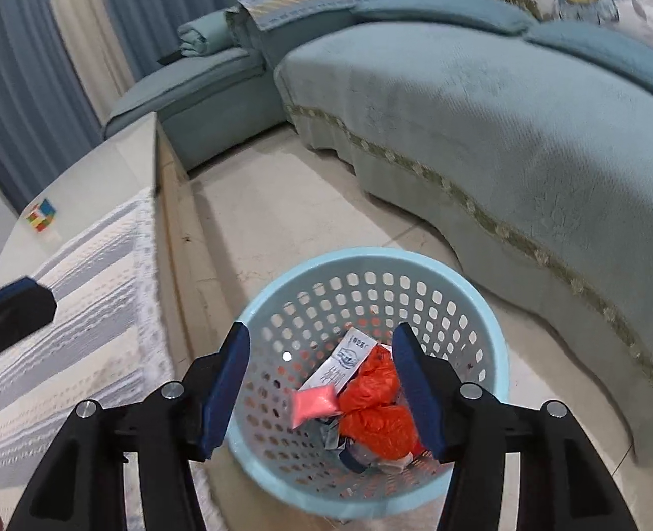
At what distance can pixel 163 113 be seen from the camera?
38.42 inches

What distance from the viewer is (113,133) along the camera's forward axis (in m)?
0.895

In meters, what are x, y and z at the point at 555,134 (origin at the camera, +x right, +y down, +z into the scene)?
(0.308, -0.173, 0.303)

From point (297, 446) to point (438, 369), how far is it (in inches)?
11.35

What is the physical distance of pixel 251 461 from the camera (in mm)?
219

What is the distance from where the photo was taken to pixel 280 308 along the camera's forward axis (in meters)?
0.345

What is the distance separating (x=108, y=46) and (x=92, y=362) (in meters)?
2.236

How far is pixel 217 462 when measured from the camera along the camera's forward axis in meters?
0.192

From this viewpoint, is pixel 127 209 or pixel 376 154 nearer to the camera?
pixel 127 209

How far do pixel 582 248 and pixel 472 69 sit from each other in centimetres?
35.7

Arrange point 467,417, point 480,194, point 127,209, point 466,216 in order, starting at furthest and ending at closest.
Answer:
point 466,216
point 480,194
point 127,209
point 467,417

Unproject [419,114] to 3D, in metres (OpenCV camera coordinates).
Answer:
(0.176, -0.282, 0.513)

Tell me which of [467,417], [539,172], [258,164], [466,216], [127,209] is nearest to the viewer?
[467,417]

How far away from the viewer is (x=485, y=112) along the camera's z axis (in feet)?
1.256

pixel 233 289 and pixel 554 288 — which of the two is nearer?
pixel 554 288

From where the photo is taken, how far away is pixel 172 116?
100.6cm

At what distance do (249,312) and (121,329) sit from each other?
5.50 inches

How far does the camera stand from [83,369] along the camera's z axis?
233 millimetres

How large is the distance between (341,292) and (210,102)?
1.081 m

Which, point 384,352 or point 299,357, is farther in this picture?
point 299,357

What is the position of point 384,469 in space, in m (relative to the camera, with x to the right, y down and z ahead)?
(0.070, 0.246, 0.310)

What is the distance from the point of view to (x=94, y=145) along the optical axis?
5.366ft

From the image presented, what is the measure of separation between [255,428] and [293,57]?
0.976 meters
